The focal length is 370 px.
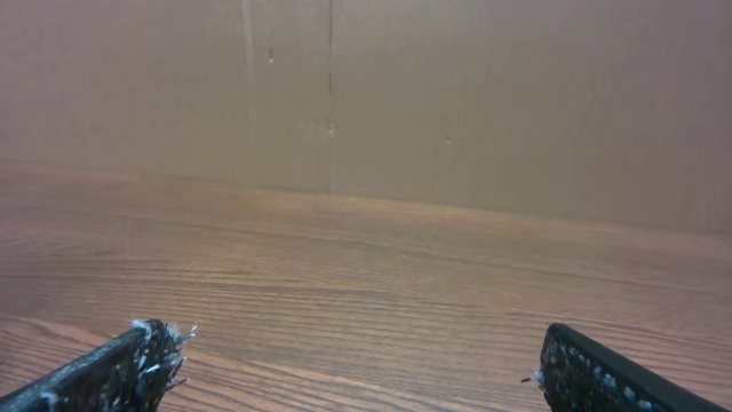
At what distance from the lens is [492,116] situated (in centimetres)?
56.2

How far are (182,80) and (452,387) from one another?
0.624 metres

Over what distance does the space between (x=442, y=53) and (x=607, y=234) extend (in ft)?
1.195

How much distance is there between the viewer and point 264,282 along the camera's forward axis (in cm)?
42.1

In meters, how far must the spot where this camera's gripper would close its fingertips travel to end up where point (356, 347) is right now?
0.261

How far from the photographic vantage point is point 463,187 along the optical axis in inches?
24.09

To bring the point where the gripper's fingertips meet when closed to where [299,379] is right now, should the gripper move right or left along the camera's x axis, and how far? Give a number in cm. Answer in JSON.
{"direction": "left", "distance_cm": 5.2}

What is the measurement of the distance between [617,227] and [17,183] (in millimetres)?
1022

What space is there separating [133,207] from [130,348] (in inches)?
23.67

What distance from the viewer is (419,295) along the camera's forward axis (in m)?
0.407

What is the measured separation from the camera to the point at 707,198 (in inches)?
21.53

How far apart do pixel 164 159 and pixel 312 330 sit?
51.9cm

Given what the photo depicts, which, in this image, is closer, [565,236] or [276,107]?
[565,236]

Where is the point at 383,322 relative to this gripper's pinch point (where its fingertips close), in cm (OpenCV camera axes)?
(2.1, 8.2, 27.3)

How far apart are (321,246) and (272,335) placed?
0.166 meters

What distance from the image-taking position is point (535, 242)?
1.709 ft

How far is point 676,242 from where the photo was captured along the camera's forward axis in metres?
0.532

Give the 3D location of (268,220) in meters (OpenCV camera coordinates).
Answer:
(-0.142, 0.024, 0.557)

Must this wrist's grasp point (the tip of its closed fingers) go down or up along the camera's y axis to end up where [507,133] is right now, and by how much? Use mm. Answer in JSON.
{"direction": "up", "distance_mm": 144}

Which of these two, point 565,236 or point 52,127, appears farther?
point 52,127

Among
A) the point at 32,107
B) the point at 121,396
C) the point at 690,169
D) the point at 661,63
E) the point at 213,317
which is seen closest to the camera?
the point at 121,396

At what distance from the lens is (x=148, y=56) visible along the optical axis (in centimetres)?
63.0

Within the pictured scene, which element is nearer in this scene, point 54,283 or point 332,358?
point 332,358

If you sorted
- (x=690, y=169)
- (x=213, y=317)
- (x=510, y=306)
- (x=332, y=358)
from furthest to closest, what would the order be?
(x=690, y=169) → (x=510, y=306) → (x=213, y=317) → (x=332, y=358)

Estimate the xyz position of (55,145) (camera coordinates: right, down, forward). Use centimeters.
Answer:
(-61.6, -11.7, 73.6)

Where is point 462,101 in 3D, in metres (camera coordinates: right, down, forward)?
(0.151, -0.156, 0.562)

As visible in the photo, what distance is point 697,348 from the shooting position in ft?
1.135
